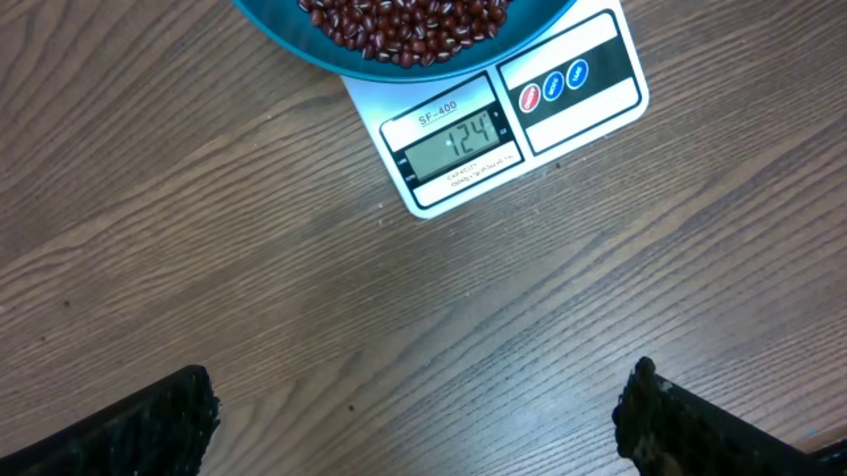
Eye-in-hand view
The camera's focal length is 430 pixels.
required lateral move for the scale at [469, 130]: right
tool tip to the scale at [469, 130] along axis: 179 millimetres
